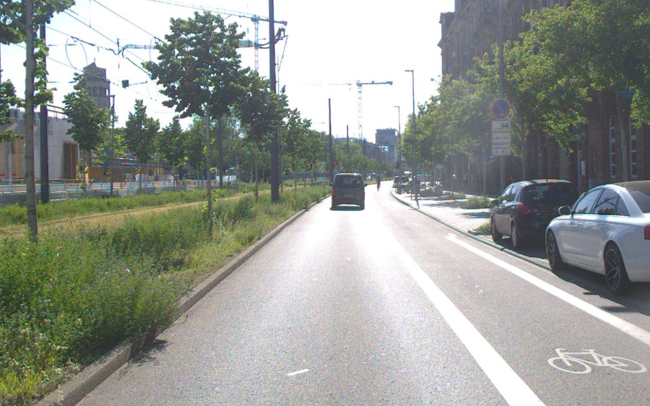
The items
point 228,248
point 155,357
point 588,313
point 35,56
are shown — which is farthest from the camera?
point 228,248

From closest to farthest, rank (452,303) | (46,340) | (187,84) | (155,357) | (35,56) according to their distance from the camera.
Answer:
(46,340) < (155,357) < (35,56) < (452,303) < (187,84)

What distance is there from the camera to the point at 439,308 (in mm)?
8804

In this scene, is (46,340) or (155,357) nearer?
(46,340)

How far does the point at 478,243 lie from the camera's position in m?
18.1

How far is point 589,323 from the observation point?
7.88 metres

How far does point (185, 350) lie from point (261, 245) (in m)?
9.73

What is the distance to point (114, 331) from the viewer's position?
669cm

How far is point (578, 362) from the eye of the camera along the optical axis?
20.2 ft

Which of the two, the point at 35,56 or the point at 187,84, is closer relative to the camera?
the point at 35,56

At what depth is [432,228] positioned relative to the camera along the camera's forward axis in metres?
23.3

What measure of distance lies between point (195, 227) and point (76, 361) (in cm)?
1070

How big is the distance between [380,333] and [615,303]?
11.6 ft

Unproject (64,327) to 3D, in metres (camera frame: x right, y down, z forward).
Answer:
(-2.12, 0.96, 6.15)

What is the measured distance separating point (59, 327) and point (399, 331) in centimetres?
324

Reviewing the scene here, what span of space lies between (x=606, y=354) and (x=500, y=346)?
3.05ft

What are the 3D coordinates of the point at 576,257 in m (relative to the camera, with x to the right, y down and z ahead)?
(4.01, 0.83, 11.65)

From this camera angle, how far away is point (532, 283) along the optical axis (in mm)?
10951

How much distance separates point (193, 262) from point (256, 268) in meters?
1.05

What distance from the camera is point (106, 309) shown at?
654cm

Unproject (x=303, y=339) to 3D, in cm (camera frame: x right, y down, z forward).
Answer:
(-20, 124, 712)

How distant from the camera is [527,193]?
16270 millimetres

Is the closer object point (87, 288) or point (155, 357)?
point (155, 357)
